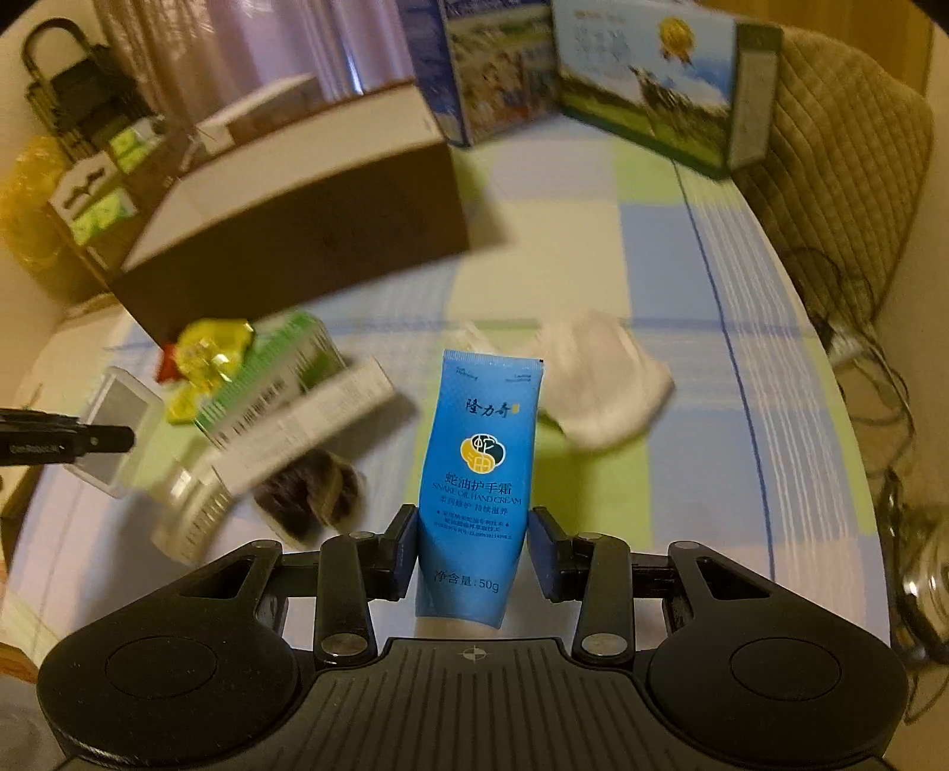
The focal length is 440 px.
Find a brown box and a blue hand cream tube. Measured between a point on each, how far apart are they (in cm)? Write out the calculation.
Brown box: at (344, 196), depth ≈ 31.3 cm
Blue hand cream tube: at (479, 459), depth ≈ 15.2 cm
Offset across the image ≈ 21.4 cm
Depth offset = 31.3 - 15.2 = 16.1 cm
Straight-line distance = sqrt(offset across the image^2 + depth offset^2) = sqrt(21.4^2 + 16.1^2) = 26.8 cm
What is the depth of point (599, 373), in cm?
25.1
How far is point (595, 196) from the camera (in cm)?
41.5
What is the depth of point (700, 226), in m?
0.369
